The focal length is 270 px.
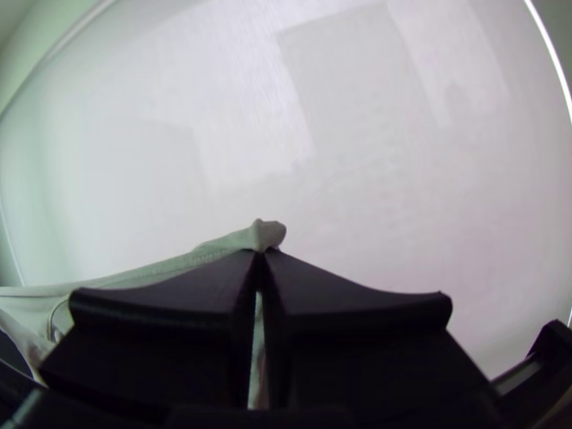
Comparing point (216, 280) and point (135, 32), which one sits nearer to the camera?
point (216, 280)

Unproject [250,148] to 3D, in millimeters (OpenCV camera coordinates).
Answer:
(-58, -110, 440)

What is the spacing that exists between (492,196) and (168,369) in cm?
52.4

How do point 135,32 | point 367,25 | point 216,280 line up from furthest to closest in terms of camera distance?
1. point 135,32
2. point 367,25
3. point 216,280

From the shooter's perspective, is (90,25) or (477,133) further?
(90,25)

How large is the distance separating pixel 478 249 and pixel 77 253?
3.003ft

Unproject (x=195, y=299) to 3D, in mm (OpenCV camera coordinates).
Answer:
(-17, 17, 51)

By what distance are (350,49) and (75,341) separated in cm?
47.7

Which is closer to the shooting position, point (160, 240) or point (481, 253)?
point (481, 253)

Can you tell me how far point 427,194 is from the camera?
1.330 ft

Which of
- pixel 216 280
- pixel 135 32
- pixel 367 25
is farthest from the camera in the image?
pixel 135 32

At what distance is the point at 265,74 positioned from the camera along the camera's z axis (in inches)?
16.23

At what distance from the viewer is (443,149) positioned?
15.24 inches

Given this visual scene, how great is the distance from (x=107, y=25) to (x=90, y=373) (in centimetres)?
74.9

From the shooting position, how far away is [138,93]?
1.499ft

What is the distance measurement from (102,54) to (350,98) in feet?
1.88

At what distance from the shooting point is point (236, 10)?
1.297 ft

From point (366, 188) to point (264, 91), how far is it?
0.23m

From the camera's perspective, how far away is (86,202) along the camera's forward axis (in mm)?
532

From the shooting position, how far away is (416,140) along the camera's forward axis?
39.3 centimetres

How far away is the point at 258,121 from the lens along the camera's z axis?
430 millimetres

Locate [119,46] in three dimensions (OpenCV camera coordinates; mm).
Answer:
(-373, -373, 445)

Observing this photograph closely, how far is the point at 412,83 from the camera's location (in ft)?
1.23
